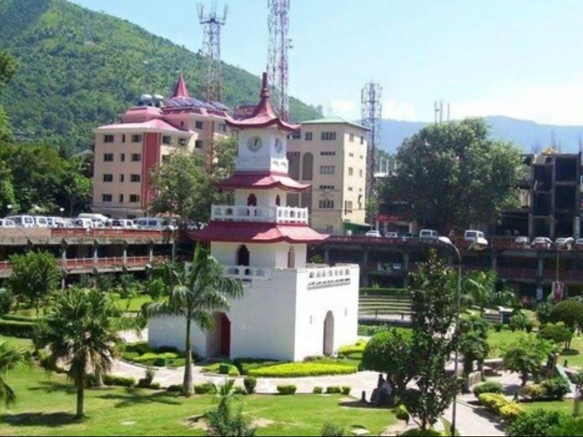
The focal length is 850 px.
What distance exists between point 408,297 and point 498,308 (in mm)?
6998

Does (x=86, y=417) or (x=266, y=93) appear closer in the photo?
(x=86, y=417)

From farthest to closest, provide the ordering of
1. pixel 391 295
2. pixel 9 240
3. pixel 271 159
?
pixel 391 295
pixel 9 240
pixel 271 159

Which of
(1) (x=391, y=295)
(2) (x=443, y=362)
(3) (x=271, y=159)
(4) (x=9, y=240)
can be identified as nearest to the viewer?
(2) (x=443, y=362)

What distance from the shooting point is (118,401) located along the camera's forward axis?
31.2 meters

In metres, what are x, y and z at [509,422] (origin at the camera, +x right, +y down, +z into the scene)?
(6.93, 6.49, 27.05)

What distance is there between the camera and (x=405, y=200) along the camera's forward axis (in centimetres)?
7958

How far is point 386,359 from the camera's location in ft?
102

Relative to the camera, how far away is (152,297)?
50254 millimetres

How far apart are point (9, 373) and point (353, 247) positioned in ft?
141

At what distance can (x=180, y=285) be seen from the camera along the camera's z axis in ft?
110

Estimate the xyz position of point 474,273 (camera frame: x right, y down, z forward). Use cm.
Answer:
(1321, 396, 6166)

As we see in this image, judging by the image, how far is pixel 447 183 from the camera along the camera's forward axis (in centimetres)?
7510

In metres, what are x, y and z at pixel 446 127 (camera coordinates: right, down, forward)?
(14.17, -8.33, 77.86)

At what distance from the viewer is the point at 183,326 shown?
135 feet

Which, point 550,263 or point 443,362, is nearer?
point 443,362

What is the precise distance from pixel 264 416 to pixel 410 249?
4643cm

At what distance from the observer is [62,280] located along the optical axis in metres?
57.4

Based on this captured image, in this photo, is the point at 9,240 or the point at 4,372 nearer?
the point at 4,372

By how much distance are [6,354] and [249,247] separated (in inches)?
727

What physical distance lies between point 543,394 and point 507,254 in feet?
131

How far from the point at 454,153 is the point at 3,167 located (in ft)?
133

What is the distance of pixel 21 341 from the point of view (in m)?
41.7
